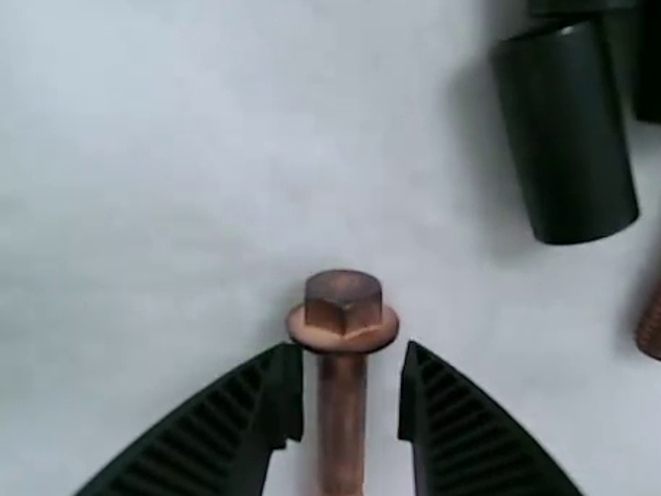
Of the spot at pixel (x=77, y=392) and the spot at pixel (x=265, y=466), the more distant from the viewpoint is the spot at pixel (x=77, y=392).
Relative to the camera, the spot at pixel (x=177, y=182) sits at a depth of 127 millimeters.
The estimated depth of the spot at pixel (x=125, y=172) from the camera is 127 millimeters.
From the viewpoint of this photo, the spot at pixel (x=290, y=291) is 132 millimeters away.
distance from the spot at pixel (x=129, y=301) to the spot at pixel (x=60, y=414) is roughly 32 millimeters
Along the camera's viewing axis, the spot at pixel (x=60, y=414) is 142 millimeters out.
